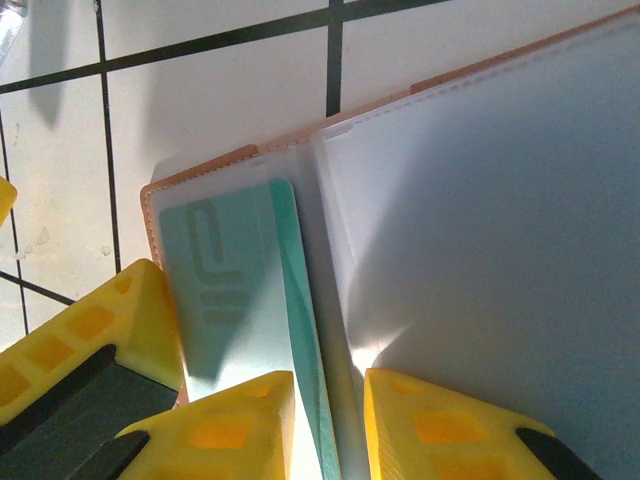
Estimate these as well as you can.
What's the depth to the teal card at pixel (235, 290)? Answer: ~11.0 centimeters
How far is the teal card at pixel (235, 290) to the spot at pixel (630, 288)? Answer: ~8.7 centimeters
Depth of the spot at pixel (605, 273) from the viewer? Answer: ~6.5 centimeters
